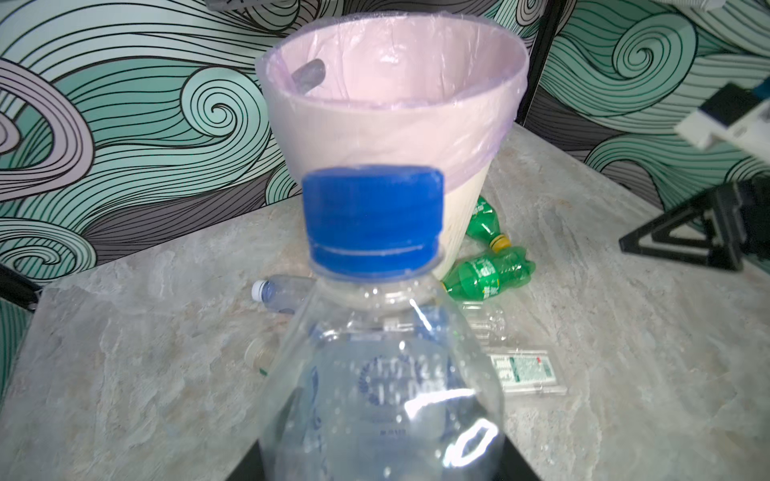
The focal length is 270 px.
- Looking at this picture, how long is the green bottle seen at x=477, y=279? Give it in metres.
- It measures roughly 0.134 metres.
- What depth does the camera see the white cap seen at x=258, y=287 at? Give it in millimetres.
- 420 millimetres or so.
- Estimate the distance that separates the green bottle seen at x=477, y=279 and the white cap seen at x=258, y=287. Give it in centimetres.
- About 33.1 centimetres, straight-line.
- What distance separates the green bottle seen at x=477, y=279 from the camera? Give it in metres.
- 0.391 metres from the camera.
